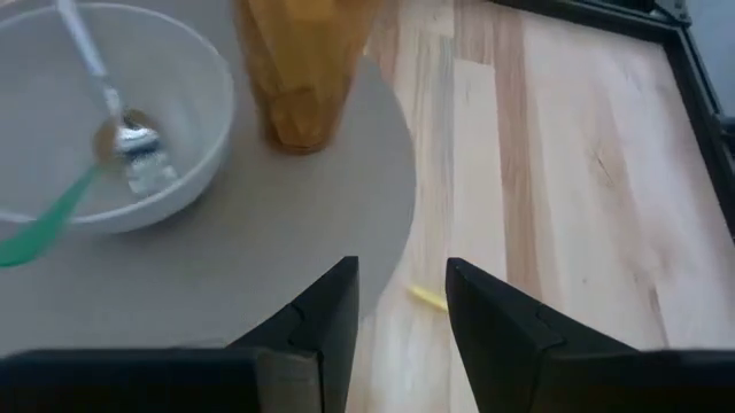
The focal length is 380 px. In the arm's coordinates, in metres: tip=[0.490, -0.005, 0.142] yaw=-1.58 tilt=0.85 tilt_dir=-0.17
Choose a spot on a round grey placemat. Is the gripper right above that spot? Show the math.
Round grey placemat: pixel (179, 282)
Where the gripper would land: (338, 345)
Gap right in the picture ≈ -0.110 m
Gap up in the picture ≈ 0.038 m
Picture right, in the arm's axes = (cos(yaw), sin(yaw)) = (cos(-1.58), sin(-1.58)) = (-0.009, -1.000)
Picture up, in the arm's axes = (-sin(yaw), cos(yaw)) = (1.000, -0.009)
Move = gap right · picture right + gap up · picture up = -0.110 · (-0.009, -1.000) + 0.038 · (1.000, -0.009) = (0.039, 0.110) m
Goal = tip + move = (0.490, -0.005) + (0.039, 0.110) = (0.529, 0.105) m
Length of the move = √(0.039² + 0.110²) = 0.117 m
Lined up (within 0.02 m)? 0.117 ≥ 0.02, so no
